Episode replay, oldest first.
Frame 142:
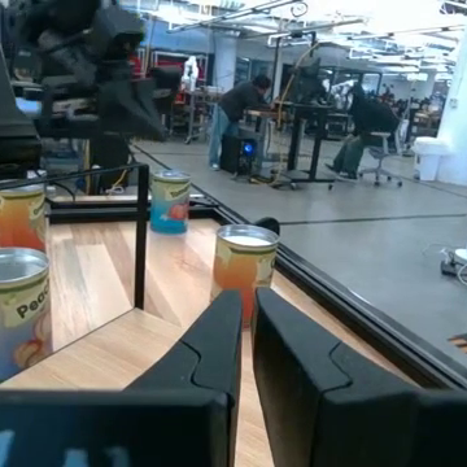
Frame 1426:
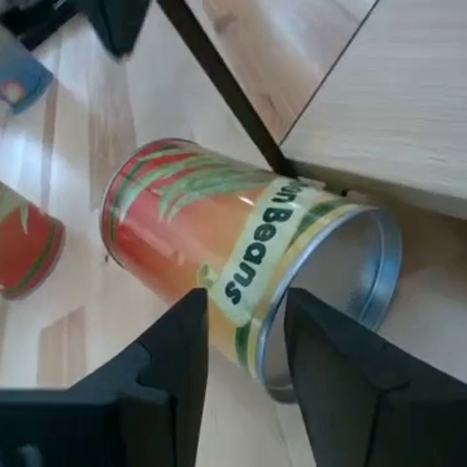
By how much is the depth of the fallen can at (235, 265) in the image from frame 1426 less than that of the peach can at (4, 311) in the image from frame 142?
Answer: 19 cm
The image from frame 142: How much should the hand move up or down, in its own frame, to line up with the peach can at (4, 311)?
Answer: Down 11 cm
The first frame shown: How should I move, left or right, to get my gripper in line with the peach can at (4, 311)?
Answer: Left
